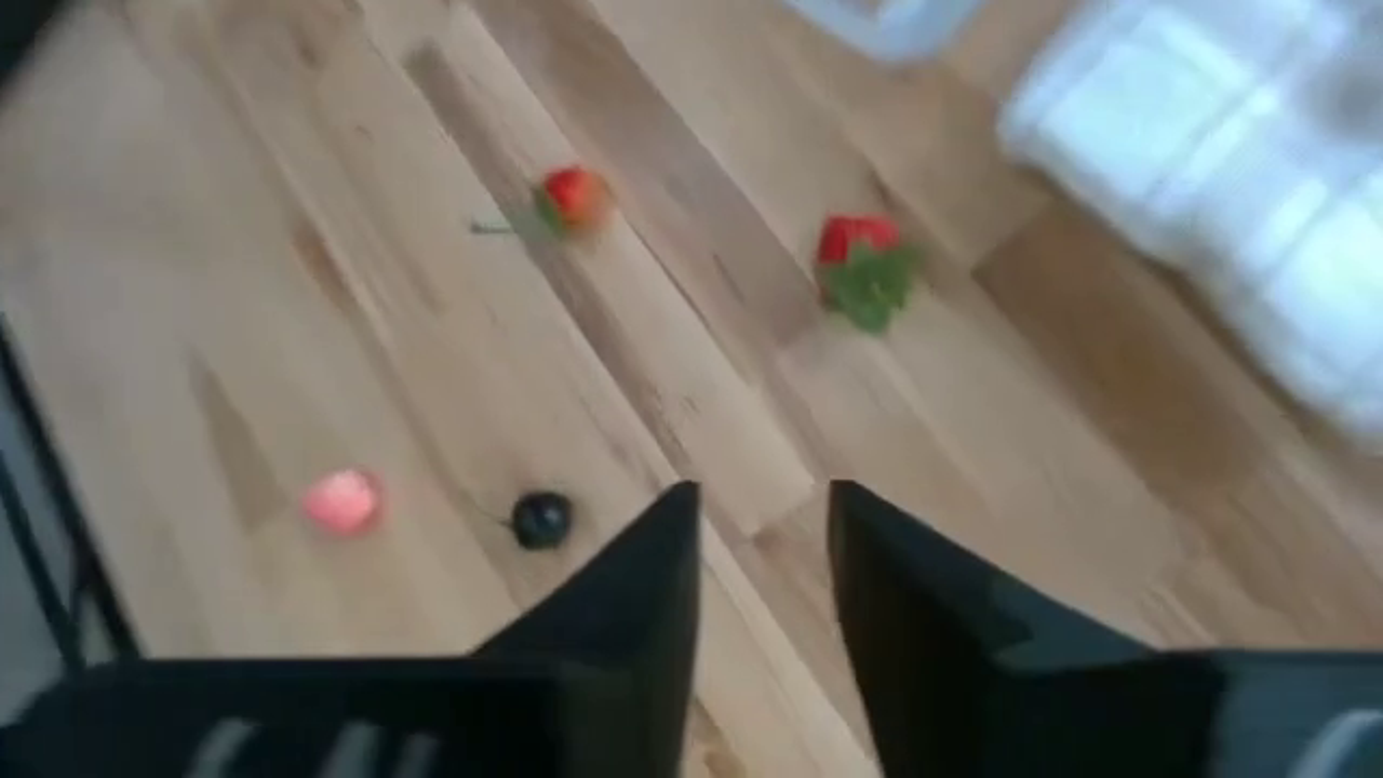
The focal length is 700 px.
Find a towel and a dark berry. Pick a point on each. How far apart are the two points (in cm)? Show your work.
Towel: pixel (1232, 150), depth ≈ 19.2 cm
Dark berry: pixel (541, 519), depth ≈ 28.0 cm
Gap in the image plane ≈ 24.3 cm
Depth gap = 28.0 − 19.2 = 8.8 cm
Straight-line distance = √(gap in the image plane² + depth gap²) = √(24.3² + 8.8²) = 25.8 cm
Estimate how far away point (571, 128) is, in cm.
30.5
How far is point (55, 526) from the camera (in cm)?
40.9
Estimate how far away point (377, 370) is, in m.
0.335
